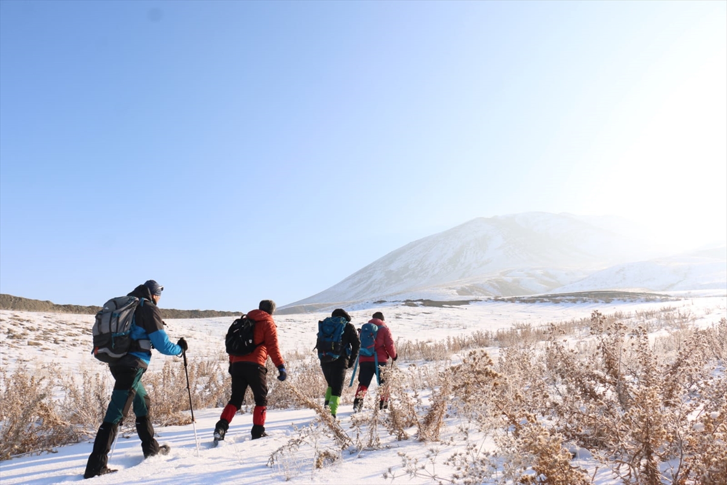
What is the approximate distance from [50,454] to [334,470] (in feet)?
11.3

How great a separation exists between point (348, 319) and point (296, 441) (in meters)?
2.91

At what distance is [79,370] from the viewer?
394 inches

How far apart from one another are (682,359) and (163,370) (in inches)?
273

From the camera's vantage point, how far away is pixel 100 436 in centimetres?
394

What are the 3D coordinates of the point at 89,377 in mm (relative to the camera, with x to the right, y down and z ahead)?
(-3590, 1773, 5551)

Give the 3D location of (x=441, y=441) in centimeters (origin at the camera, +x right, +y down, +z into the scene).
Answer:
(77, 196, 417)

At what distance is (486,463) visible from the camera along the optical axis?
11.4 ft

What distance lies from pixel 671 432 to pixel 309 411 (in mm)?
5278

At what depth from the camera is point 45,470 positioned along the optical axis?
163 inches

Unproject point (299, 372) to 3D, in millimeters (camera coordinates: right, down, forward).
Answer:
(-1515, 3080, 10047)

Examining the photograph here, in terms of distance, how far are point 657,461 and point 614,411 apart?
934mm

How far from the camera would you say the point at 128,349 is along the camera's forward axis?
13.5 ft

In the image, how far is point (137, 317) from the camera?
13.8 feet

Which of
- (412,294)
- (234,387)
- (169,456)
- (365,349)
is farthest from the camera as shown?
(412,294)

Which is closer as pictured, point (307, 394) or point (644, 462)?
point (644, 462)

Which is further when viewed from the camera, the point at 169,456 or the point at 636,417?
the point at 169,456

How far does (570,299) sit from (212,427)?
130 feet

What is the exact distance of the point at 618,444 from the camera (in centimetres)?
313

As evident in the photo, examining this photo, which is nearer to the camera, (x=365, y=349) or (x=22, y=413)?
(x=22, y=413)

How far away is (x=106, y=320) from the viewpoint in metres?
3.99

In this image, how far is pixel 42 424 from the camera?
16.9 ft

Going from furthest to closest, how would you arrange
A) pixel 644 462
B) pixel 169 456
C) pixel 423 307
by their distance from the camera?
pixel 423 307 > pixel 169 456 > pixel 644 462
